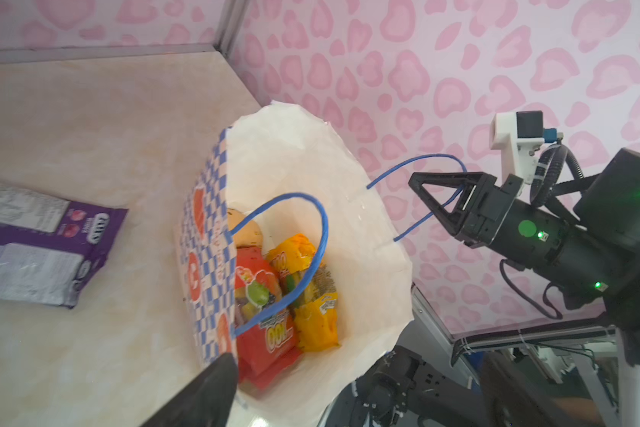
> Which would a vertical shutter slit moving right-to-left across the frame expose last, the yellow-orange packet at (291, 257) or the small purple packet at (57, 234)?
the small purple packet
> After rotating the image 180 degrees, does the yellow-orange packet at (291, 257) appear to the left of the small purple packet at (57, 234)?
yes
